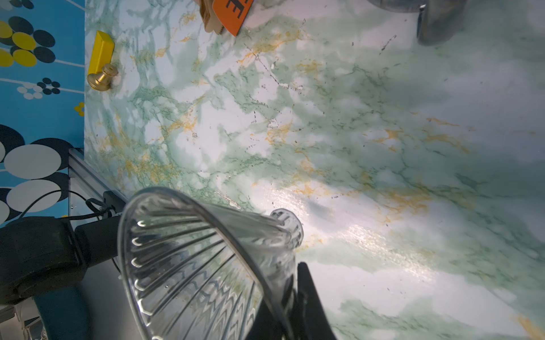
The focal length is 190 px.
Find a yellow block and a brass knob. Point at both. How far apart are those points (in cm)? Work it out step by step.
Yellow block: pixel (103, 48), depth ≈ 31.8 cm
Brass knob: pixel (99, 80), depth ≈ 32.4 cm
Difference in the image plane ≈ 4.9 cm
Depth difference = 32.4 - 31.8 = 0.6 cm
Straight-line distance = sqrt(difference in the image plane^2 + depth difference^2) = sqrt(4.9^2 + 0.6^2) = 4.9 cm
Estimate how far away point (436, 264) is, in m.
0.139
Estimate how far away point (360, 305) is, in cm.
16.8
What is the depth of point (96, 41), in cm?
32.2
